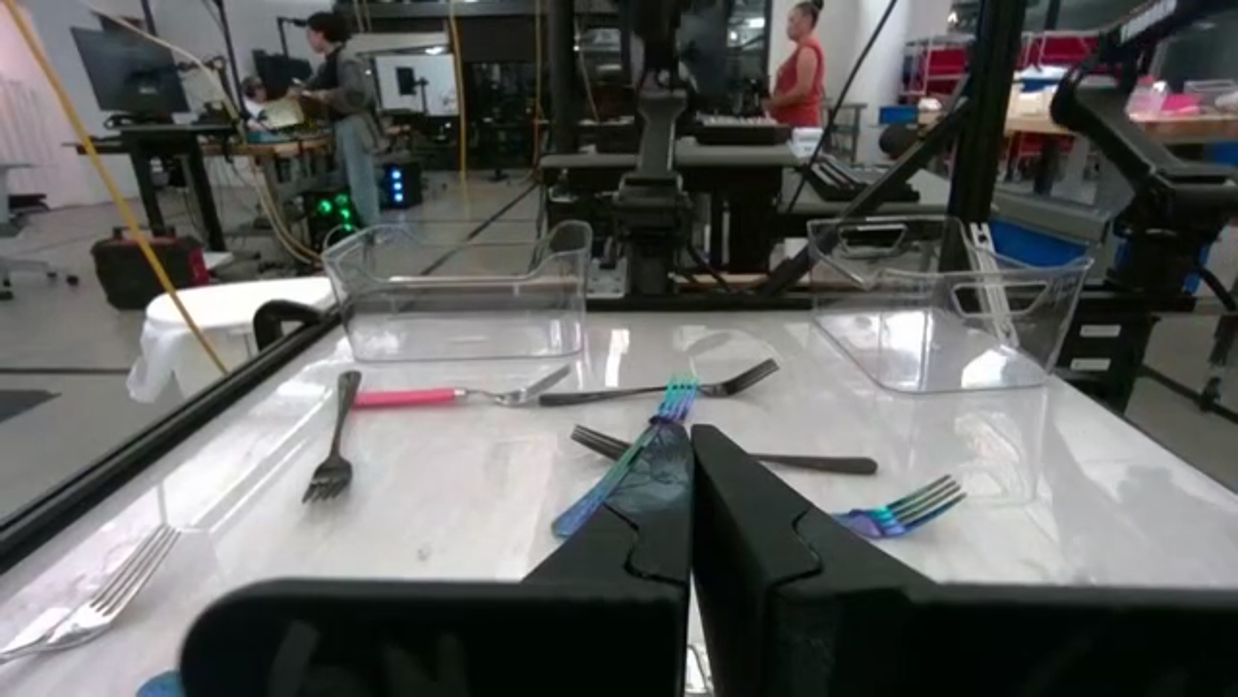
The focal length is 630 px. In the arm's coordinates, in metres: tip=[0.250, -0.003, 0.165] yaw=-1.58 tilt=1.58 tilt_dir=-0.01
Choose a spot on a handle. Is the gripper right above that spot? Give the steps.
Handle: at (414, 397)
Spot straight below the gripper: below the image
Gap right in the image ≈ -0.187 m
Gap up in the image ≈ 0.376 m
Image right, in the arm's axes = (cos(yaw), sin(yaw)) = (cos(-1.58), sin(-1.58)) = (-0.009, -1.000)
Image up, in the arm's axes = (-sin(yaw), cos(yaw)) = (1.000, -0.009)
Move = gap right × image right + gap up × image up = -0.187 × (-0.009, -1.000) + 0.376 × (1.000, -0.009) = (0.378, 0.184) m
New position = tip + move = (0.250, -0.003) + (0.378, 0.184) = (0.628, 0.181) m
Distance to move = √(0.378² + 0.184²) = 0.420 m
Lined up (within 0.02 m)? 0.420 ≥ 0.02, so no
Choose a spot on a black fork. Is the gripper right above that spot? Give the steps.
Black fork: at (333, 473)
Spot straight below the gripper: below the image
Gap right in the image ≈ -0.205 m
Gap up in the image ≈ 0.263 m
Image right, in the arm's axes = (cos(yaw), sin(yaw)) = (cos(-1.58), sin(-1.58)) = (-0.009, -1.000)
Image up, in the arm's axes = (-sin(yaw), cos(yaw)) = (1.000, -0.009)
Move = gap right × image right + gap up × image up = -0.205 × (-0.009, -1.000) + 0.263 × (1.000, -0.009) = (0.265, 0.203) m
New position = tip + move = (0.250, -0.003) + (0.265, 0.203) = (0.515, 0.200) m
Distance to move = √(0.265² + 0.203²) = 0.334 m
Lined up (within 0.02 m)? 0.334 ≥ 0.02, so no
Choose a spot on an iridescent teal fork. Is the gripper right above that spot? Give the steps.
Iridescent teal fork: at (681, 388)
Spot straight below the gripper: below the image
Gap right in the image ≈ 0.033 m
Gap up in the image ≈ 0.395 m
Image right, in the arm's axes = (cos(yaw), sin(yaw)) = (cos(-1.58), sin(-1.58)) = (-0.009, -1.000)
Image up, in the arm's axes = (-sin(yaw), cos(yaw)) = (1.000, -0.009)
Move = gap right × image right + gap up × image up = 0.033 × (-0.009, -1.000) + 0.395 × (1.000, -0.009) = (0.395, -0.037) m
New position = tip + move = (0.250, -0.003) + (0.395, -0.037) = (0.645, -0.040) m
Distance to move = √(0.395² + (-0.037)²) = 0.397 m
Lined up (within 0.02 m)? 0.397 ≥ 0.02, so no
